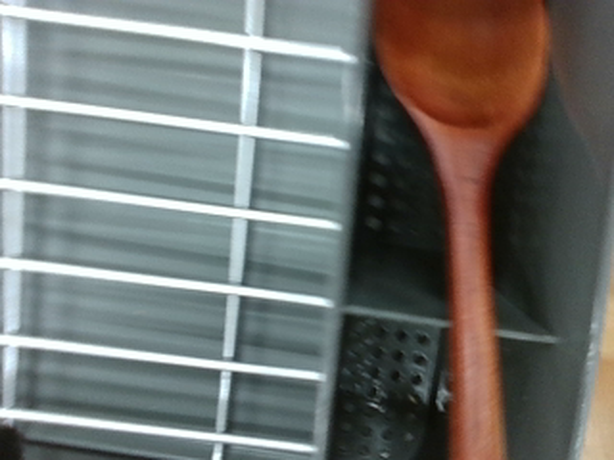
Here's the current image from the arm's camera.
Straight-line distance, the caddy at pixel (384, 374) to the spoon at pixel (461, 173): 12.0 centimetres.
Of the spoon at pixel (461, 173) and the caddy at pixel (384, 374), the one sitting further away is the caddy.
The z-distance from the camera to point (486, 445) is 11.1 centimetres.
The distance from point (580, 397) to point (91, 301) is 19.2 centimetres.
The straight-line distance between point (486, 445) and point (206, 342) is 15.7 centimetres.
